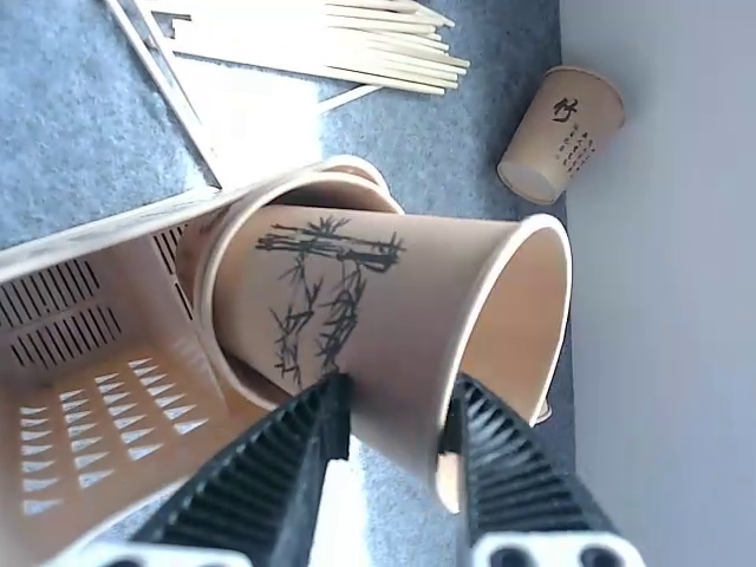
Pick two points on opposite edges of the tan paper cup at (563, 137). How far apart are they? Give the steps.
Actual size ≈ 5.8 cm
Endpoints: (524, 117), (592, 153)
Size in the image = sqrt((592 - 524)^2 + (153 - 117)^2) = 77 px
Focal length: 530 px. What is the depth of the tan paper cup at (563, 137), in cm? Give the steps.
Depth = focal length * actual size / size in the image = 530 * 5.8 / 77 = 39.9 cm
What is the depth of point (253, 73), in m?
0.311
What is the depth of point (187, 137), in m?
0.294
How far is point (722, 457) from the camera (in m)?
0.415
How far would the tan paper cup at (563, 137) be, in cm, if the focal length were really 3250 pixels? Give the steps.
Depth = focal length * actual size / size in the image = 3250 * 5.8 / 77 = 244.8 cm
